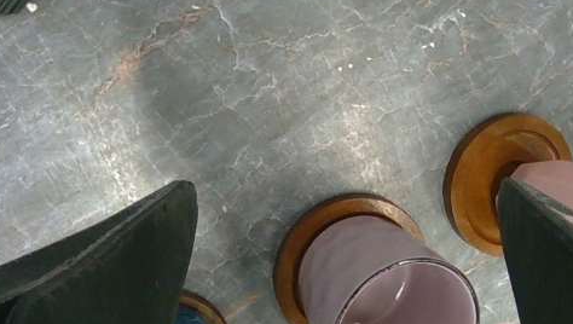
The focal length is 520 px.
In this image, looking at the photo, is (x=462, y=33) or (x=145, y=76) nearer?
(x=145, y=76)

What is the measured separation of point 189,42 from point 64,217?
4.86 inches

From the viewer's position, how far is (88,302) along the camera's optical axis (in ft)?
0.308

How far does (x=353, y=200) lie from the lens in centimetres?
35.0

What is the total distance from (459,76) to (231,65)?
0.523 feet

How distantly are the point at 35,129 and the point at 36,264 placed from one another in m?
0.235

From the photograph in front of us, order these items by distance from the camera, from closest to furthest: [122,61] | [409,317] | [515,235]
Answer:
1. [515,235]
2. [122,61]
3. [409,317]

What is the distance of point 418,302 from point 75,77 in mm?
251

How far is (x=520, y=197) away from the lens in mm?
123

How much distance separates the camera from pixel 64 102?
0.307 m

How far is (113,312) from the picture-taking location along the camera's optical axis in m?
0.103

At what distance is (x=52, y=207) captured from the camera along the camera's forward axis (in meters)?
0.318

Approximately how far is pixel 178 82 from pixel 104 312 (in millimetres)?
231

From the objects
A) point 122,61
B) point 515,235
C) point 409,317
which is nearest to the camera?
point 515,235

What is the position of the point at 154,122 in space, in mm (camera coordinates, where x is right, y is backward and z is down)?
(-77, -319, -24)

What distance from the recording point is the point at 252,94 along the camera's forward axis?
328 mm

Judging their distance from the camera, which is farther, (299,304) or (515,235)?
(299,304)

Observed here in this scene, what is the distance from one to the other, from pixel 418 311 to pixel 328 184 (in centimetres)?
10.2

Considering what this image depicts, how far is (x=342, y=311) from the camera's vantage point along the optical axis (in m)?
0.267

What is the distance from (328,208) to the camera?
346mm

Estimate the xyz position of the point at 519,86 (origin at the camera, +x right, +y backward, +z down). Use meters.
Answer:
(0.173, -0.368, -0.056)

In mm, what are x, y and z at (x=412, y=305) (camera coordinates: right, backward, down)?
(85, -349, 96)

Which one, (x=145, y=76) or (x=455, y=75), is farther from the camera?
(x=455, y=75)
